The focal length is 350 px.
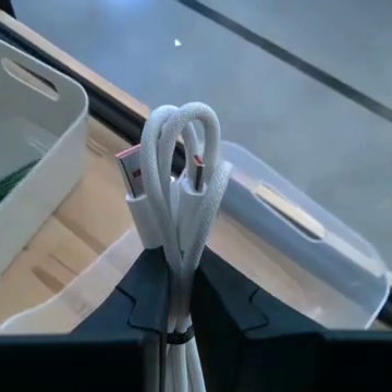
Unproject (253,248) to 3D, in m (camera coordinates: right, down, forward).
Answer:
(0.044, 0.042, 0.292)

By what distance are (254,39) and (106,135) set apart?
167.7 cm

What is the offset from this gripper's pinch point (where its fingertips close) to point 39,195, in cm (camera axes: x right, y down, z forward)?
(-10.3, -1.9, 12.2)

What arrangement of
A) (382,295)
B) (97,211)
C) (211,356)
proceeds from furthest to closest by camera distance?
(97,211) → (382,295) → (211,356)

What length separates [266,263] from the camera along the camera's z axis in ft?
0.95

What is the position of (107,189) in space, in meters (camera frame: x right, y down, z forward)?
(-0.077, -0.005, 0.297)

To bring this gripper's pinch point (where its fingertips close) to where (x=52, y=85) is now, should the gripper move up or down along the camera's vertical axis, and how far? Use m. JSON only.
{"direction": "up", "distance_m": 0.110}

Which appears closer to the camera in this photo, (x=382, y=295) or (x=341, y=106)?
(x=382, y=295)

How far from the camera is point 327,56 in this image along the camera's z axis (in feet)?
5.92

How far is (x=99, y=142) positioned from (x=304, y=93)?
5.015ft

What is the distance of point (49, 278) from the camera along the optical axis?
255mm

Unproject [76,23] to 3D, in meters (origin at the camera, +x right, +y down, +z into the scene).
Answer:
(-0.573, -0.831, 1.625)

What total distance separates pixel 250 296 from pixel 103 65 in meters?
1.64

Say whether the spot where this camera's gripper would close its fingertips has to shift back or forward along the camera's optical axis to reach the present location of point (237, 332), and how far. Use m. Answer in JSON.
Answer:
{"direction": "back", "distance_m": 0.049}

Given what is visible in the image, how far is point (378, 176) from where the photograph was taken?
1.54 metres

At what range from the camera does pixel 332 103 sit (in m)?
1.67

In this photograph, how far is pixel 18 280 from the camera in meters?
0.25

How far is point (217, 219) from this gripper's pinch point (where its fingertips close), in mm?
188

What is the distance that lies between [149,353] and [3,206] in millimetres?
185

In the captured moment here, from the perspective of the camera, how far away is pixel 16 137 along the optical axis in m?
0.30

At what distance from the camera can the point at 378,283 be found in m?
0.23

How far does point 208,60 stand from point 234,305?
1729 mm

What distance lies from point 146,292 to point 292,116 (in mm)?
1627

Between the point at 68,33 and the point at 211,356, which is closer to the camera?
the point at 211,356

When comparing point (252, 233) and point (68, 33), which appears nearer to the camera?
point (252, 233)

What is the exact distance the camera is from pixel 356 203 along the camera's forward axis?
1.45 metres

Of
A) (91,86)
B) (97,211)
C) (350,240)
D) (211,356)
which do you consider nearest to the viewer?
(211,356)
